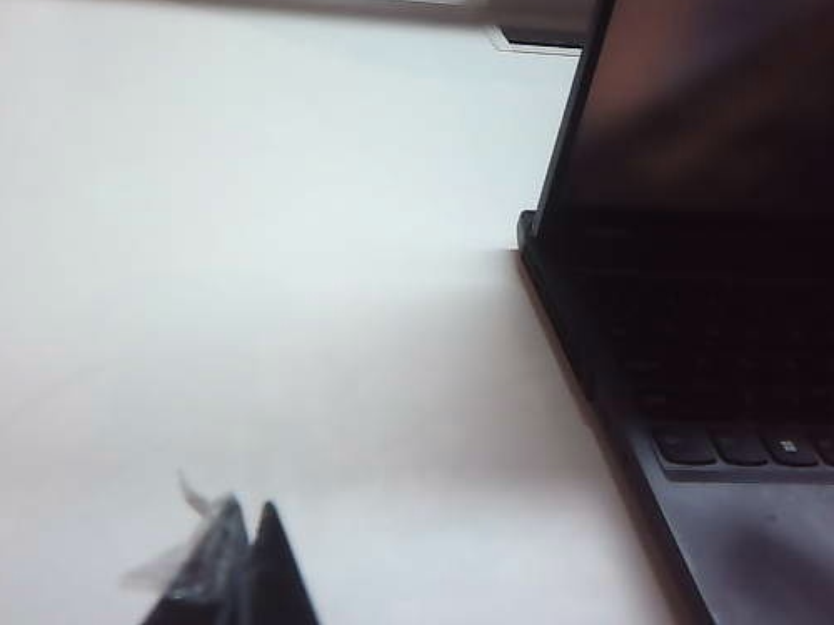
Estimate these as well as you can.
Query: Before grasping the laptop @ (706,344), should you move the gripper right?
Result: Yes.
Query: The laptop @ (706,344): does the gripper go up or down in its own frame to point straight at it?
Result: Down.
